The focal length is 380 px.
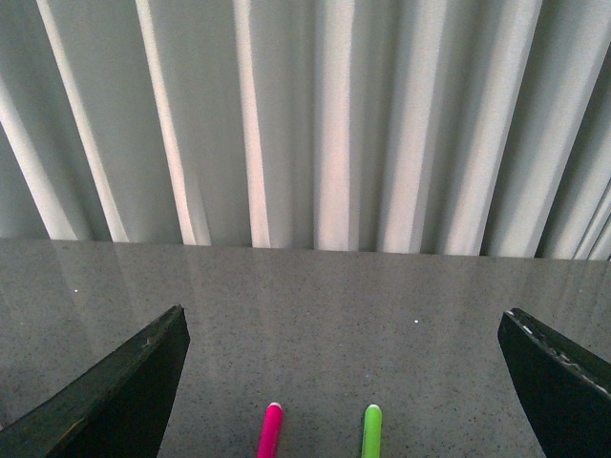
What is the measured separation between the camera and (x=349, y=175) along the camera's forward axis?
1.901ft

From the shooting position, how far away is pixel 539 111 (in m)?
0.524

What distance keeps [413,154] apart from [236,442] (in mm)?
437

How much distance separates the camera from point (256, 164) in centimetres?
58.5

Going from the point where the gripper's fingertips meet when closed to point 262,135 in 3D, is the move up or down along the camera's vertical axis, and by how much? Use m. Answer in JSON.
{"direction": "up", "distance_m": 0.166}

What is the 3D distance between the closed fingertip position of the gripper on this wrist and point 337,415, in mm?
319

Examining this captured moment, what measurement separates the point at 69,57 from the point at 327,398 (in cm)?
54.5

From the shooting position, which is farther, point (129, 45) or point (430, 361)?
point (129, 45)

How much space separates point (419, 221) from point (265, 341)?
32.4 cm

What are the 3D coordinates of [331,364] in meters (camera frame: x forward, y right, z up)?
(0.436, 0.029, -0.151)

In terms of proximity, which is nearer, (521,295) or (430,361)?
(430,361)

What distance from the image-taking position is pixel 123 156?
61.1cm

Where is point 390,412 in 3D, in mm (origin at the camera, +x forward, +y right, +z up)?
(379, 85, -180)

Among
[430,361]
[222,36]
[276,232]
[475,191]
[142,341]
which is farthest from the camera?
[276,232]

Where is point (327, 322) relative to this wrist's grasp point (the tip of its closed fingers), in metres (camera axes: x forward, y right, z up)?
(0.399, 0.021, -0.094)

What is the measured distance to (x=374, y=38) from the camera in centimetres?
51.6

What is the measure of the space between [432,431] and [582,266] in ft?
1.403

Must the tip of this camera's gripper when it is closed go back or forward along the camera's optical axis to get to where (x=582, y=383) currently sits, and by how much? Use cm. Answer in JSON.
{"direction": "back", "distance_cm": 2.9}

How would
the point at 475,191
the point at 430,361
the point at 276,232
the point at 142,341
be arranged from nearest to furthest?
the point at 142,341
the point at 430,361
the point at 475,191
the point at 276,232

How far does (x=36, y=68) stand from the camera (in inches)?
22.48

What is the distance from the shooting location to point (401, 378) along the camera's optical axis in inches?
16.46

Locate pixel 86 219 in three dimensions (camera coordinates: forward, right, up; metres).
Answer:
(0.708, -0.412, 0.026)

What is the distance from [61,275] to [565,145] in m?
0.780

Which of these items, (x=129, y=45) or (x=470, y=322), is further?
(x=129, y=45)

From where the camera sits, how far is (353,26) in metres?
0.471

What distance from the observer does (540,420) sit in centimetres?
8.4

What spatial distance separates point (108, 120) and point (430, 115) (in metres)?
0.474
